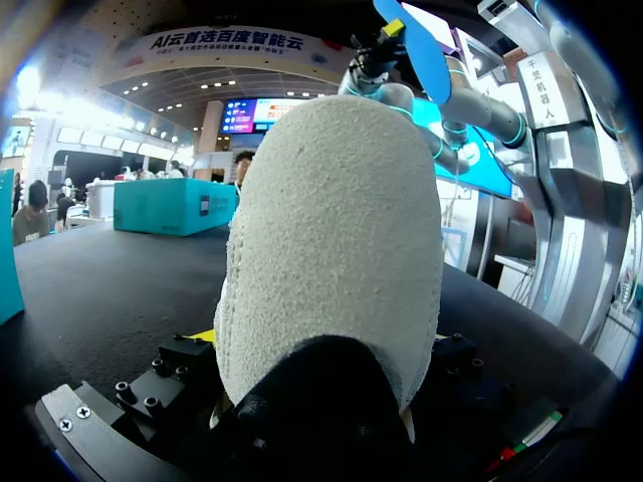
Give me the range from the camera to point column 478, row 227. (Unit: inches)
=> 62.5 in
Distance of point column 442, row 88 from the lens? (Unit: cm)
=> 23.1 cm
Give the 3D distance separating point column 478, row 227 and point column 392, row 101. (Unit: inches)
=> 68.7 in
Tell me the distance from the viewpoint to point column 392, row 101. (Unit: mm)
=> 443 mm
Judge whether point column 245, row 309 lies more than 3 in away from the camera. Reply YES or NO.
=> NO
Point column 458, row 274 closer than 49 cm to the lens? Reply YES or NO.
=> YES
